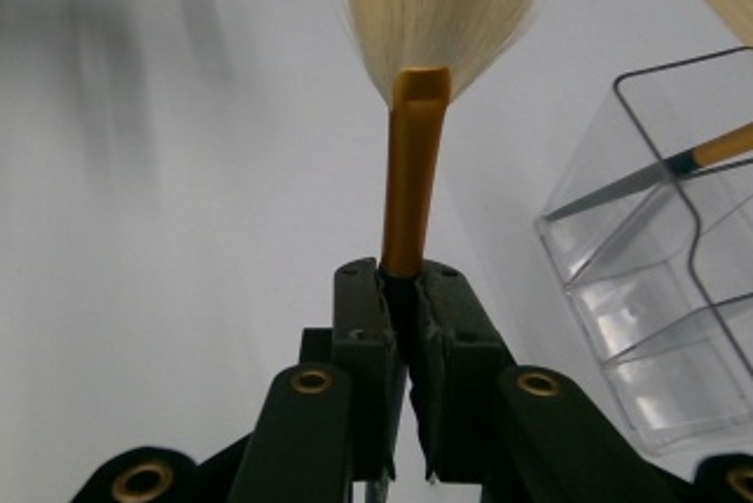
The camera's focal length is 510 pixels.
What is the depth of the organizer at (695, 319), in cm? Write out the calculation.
True size ≈ 13.5 cm
Edges: (672, 64), (718, 442)
Size in pixels = √((718 - 672)² + (442 - 64)²) = 381 px
Distance from the camera = focal length · true size / size in pixels = 510 · 13.5 / 381 = 18.1 cm
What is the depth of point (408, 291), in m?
0.100
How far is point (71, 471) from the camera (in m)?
0.229
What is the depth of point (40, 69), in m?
0.338
